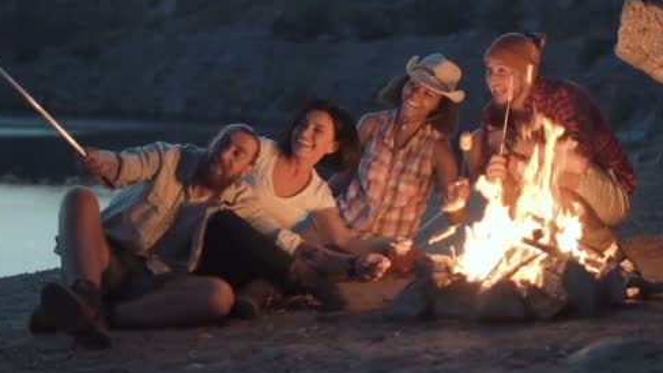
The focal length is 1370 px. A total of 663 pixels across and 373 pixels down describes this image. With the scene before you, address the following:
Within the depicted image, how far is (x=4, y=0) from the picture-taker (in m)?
61.7

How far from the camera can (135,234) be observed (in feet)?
20.5

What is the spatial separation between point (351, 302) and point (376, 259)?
0.35 meters

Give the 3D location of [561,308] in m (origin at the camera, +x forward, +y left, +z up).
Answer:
(5.98, -1.01, -0.53)

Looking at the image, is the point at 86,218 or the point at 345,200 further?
the point at 345,200

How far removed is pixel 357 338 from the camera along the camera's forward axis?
584 cm

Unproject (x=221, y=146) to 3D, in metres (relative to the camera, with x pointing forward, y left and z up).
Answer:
(6.32, 0.51, 0.19)

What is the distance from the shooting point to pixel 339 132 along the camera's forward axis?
707 cm

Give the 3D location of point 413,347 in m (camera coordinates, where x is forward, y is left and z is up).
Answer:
(5.47, -0.33, -0.65)

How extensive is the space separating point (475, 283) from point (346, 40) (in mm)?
36473

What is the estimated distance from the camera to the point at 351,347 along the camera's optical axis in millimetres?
5593

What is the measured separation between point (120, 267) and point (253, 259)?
0.67m

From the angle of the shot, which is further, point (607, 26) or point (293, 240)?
point (607, 26)

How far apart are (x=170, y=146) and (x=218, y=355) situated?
1.19 meters

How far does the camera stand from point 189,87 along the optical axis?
4118 cm

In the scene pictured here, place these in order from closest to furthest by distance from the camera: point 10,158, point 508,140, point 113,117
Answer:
point 508,140 → point 10,158 → point 113,117

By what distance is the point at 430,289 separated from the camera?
245 inches

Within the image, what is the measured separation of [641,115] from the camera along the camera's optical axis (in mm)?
26509

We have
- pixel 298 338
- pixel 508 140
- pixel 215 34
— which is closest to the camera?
pixel 298 338

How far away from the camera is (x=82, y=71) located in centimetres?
4623

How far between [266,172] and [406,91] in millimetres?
1118

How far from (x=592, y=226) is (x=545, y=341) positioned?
6.23ft

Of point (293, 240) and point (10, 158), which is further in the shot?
point (10, 158)
